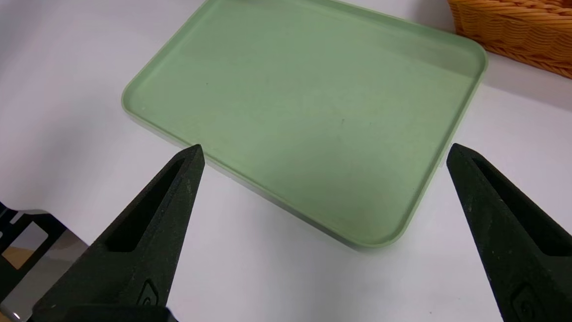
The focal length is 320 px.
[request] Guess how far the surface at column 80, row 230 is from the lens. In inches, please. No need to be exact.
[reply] It's 14 in away.
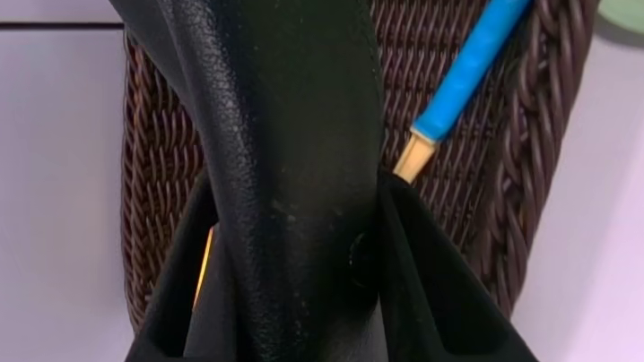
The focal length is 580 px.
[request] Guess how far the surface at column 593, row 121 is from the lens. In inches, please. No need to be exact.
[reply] It's 10 in away.
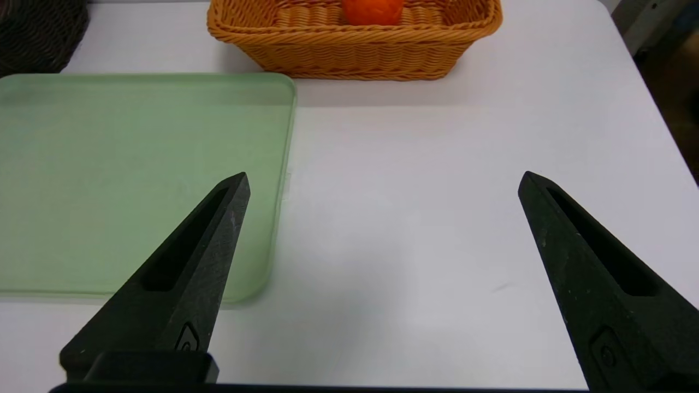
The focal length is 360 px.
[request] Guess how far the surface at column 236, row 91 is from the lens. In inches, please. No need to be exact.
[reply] It's 17 in away.
